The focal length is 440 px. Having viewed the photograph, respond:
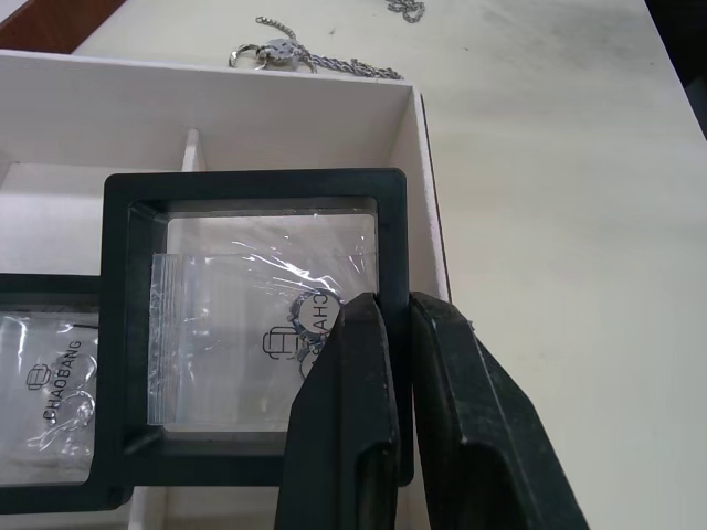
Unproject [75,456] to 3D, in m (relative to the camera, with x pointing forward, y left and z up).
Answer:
(0.127, 0.082, -0.057)

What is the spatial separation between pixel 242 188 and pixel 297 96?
0.07 metres

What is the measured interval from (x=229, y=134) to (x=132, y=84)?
35mm

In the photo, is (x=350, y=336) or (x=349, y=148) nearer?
(x=350, y=336)

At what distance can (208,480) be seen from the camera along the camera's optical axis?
9.1 cm

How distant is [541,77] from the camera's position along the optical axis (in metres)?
0.25

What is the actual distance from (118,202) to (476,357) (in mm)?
82

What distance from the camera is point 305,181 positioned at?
9.8 centimetres

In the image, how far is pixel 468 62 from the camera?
24.7 centimetres

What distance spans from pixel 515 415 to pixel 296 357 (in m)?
0.05

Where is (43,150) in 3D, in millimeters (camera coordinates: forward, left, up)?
(165, 119, 43)

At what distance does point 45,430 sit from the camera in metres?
0.13

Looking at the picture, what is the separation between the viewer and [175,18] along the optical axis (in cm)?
23.3

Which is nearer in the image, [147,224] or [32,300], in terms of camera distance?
[147,224]

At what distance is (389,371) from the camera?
67 mm

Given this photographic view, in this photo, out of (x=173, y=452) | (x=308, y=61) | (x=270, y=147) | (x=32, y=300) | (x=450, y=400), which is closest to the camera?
(x=450, y=400)

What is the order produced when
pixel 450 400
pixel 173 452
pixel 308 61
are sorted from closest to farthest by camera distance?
1. pixel 450 400
2. pixel 173 452
3. pixel 308 61

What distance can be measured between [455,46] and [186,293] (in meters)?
0.22

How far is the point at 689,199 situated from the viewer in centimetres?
22.0

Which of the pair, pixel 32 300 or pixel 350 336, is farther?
pixel 32 300

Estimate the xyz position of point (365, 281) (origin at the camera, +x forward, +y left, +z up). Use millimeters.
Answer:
(104, -3, -4)

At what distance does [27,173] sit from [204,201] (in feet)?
0.40

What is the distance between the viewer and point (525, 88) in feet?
0.80
